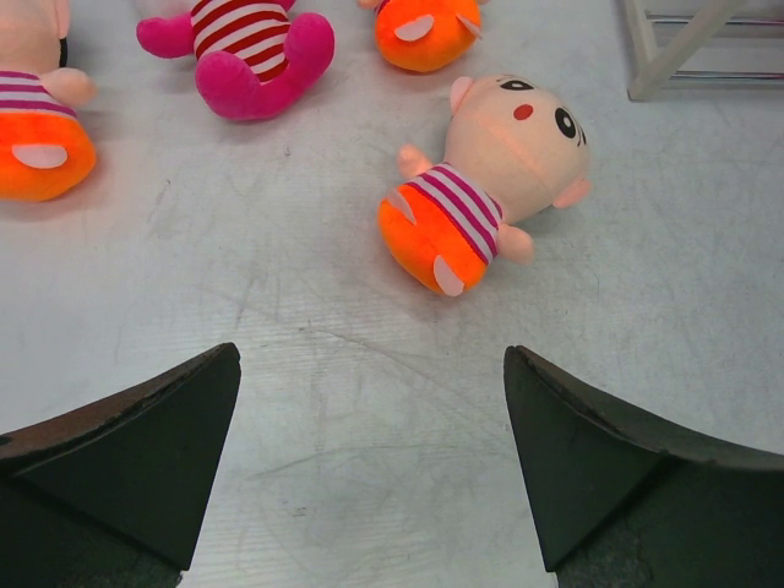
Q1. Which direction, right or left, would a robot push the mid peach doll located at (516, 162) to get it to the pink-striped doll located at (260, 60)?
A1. left

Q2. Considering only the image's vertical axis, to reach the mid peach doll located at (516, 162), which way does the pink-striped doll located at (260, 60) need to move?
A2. down

